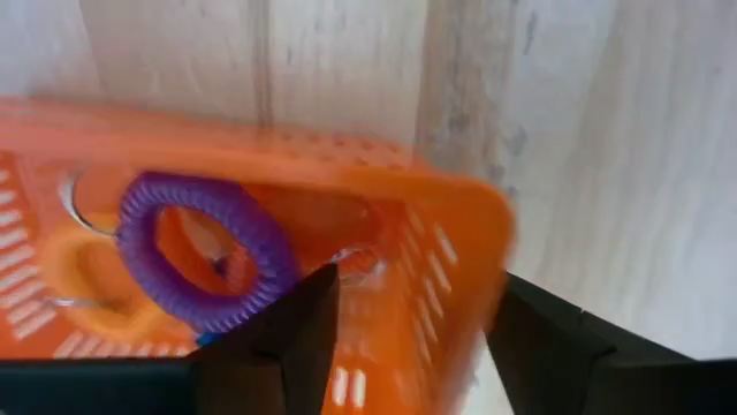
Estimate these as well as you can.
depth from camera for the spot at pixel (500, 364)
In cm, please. 9.0 cm
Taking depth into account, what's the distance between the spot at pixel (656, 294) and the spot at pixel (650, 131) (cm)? 6.3 cm
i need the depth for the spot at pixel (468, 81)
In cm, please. 10.2 cm
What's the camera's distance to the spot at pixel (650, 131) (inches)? 4.1 in
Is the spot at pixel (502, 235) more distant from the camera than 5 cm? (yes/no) yes
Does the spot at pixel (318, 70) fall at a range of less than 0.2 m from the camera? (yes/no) yes
